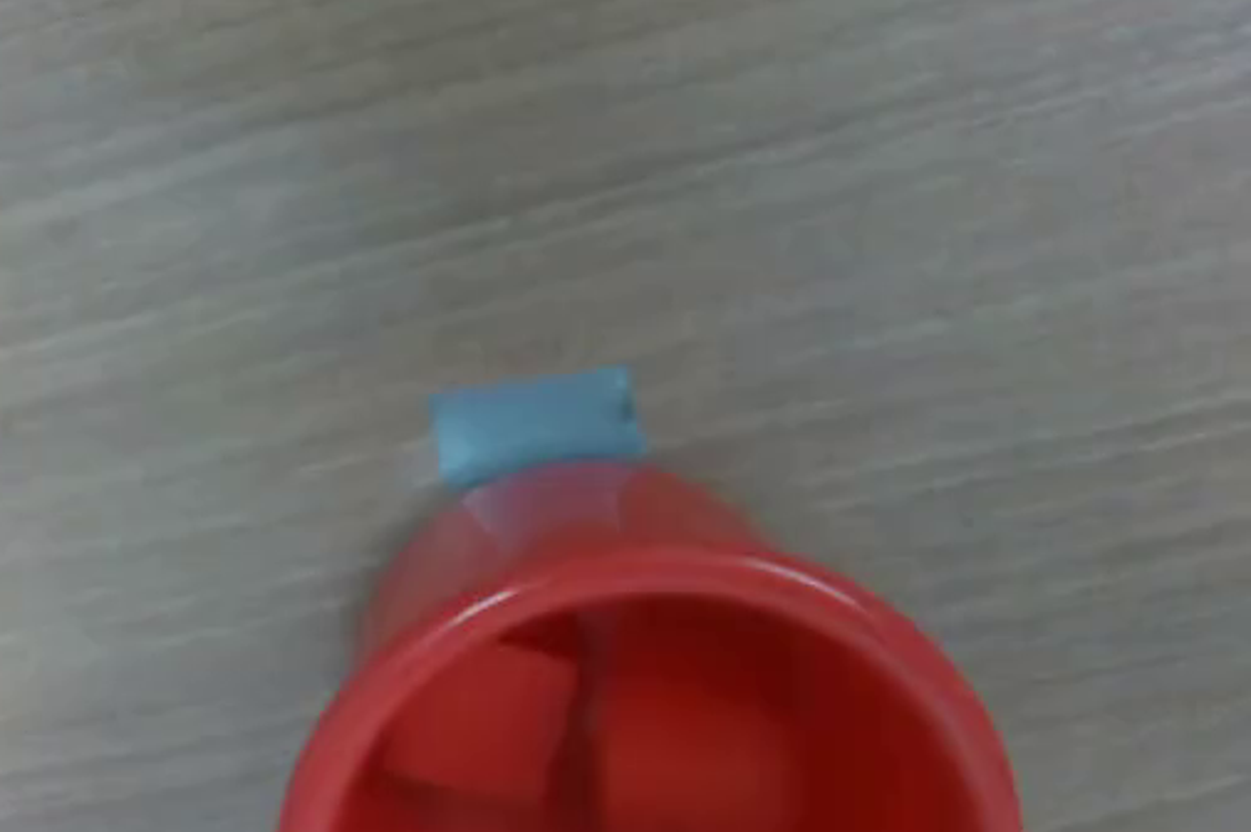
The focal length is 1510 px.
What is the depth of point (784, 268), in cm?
24.6
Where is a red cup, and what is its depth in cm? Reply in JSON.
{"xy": [625, 734], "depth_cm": 26.1}
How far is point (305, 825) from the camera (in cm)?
18.8
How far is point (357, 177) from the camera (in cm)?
23.9
